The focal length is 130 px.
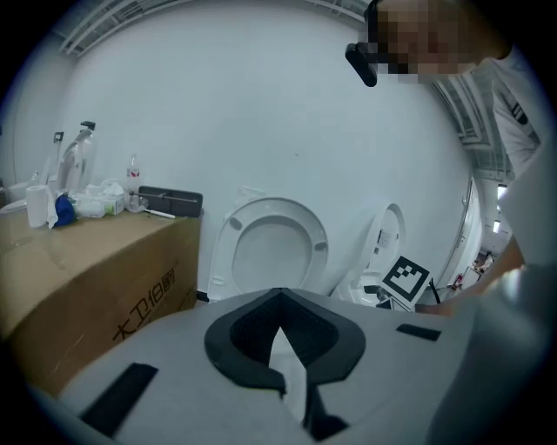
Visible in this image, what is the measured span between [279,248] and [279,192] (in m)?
0.339

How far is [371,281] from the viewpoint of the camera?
65.9 centimetres

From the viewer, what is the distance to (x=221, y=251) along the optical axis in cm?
36.3

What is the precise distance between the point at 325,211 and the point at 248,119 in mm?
628

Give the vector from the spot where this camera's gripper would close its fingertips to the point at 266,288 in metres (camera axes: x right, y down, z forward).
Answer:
(-0.045, 0.162, 0.298)

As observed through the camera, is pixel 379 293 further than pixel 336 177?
No

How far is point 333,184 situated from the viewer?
0.668 metres

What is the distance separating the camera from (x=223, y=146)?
56.3cm

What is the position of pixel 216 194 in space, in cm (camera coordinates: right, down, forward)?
(-30.9, -14.5, 61.5)

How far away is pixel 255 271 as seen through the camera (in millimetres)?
398

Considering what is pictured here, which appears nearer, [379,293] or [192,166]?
[379,293]

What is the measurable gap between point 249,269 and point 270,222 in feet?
0.533

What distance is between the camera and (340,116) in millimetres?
578

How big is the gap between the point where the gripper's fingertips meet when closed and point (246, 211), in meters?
0.286

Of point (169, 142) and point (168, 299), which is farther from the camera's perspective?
point (169, 142)

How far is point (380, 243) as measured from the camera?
2.252ft

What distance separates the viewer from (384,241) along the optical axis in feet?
2.274

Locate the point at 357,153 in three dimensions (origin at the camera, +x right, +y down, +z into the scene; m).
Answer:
(0.456, -0.403, 0.639)

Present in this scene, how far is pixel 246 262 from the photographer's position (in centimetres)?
39.0

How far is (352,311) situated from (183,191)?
61.7 cm

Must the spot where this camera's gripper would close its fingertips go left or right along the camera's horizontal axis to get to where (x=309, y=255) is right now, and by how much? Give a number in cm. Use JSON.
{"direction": "right", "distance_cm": 9.2}

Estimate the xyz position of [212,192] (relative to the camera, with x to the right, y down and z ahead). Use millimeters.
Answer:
(-327, -154, 611)

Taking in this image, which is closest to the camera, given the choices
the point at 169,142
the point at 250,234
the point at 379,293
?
the point at 379,293

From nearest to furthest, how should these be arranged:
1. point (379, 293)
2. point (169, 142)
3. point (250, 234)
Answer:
point (379, 293), point (250, 234), point (169, 142)

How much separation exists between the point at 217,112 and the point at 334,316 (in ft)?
2.729

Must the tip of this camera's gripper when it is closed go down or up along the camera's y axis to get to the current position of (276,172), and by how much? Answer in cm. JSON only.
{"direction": "up", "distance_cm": 30.3}

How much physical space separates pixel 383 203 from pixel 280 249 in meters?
0.795
